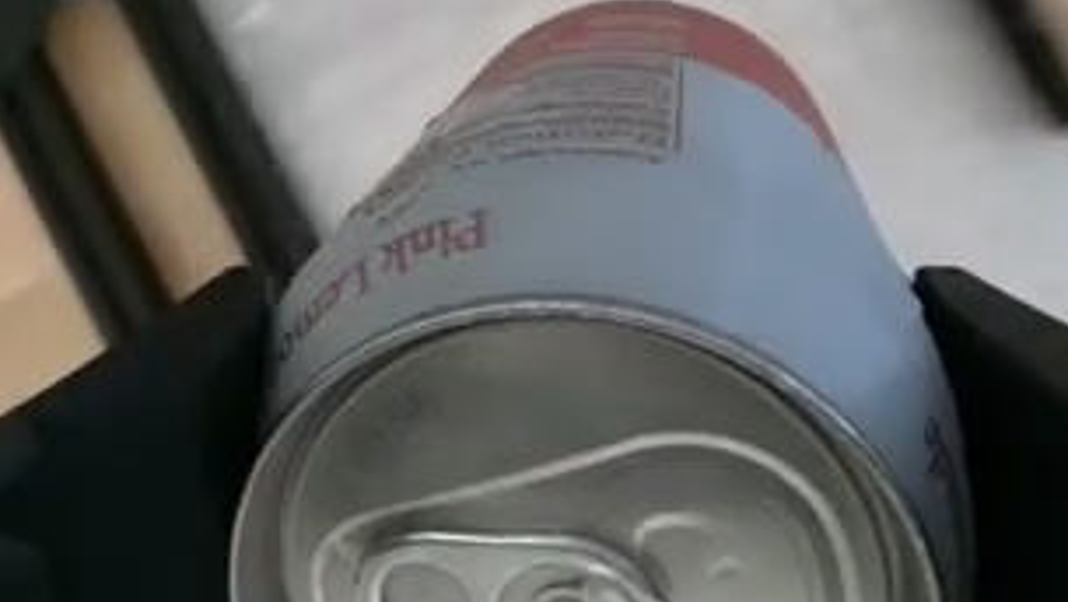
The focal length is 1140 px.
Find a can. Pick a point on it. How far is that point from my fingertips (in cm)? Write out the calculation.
Where the fingertips would meet: at (535, 333), depth ≈ 11.0 cm
Can: at (604, 512), depth ≈ 8.4 cm
Ahead = object depth − fingertip depth = 8.4 − 11.0 = -2.6 cm
Right of the fingertips ≈ 0.3 cm
Down from the fingertips ≈ 0.9 cm
Total distance = √(ahead² + right² + down²) = √((-2.6)² + 0.3² + 0.9²) = 2.8 cm
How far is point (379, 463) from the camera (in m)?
0.09
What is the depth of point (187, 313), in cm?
9.6
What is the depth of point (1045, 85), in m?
0.32
